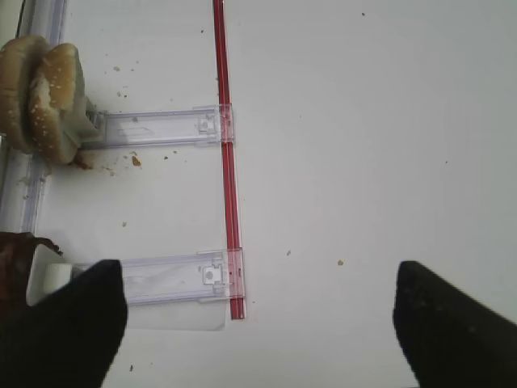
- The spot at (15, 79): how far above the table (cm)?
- 9.2 cm
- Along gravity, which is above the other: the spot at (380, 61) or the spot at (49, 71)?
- the spot at (49, 71)
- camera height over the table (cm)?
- 31.9 cm
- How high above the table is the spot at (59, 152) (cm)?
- 4.5 cm
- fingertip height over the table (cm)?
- 19.7 cm
